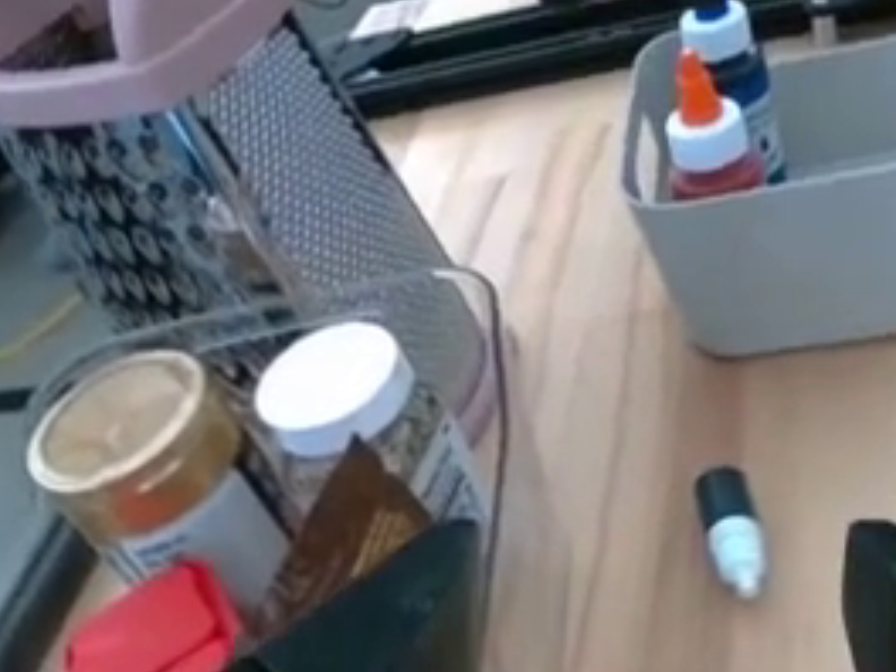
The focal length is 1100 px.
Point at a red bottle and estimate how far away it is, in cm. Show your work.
Position in the image: (707, 127)
Opposite edges: (710, 78), (717, 196)
Span in pixels = √((717 - 710)² + (196 - 78)²) = 118 px
True span ≈ 4.1 cm
Depth = focal length × true span / span in pixels = 1100 × 4.1 / 118 = 38.2 cm
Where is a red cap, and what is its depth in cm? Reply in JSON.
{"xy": [147, 653], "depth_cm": 28.8}
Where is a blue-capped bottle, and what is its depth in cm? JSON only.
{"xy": [731, 42], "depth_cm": 43.0}
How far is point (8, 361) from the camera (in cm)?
233.4
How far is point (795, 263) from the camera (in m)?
0.382
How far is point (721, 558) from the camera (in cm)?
35.0
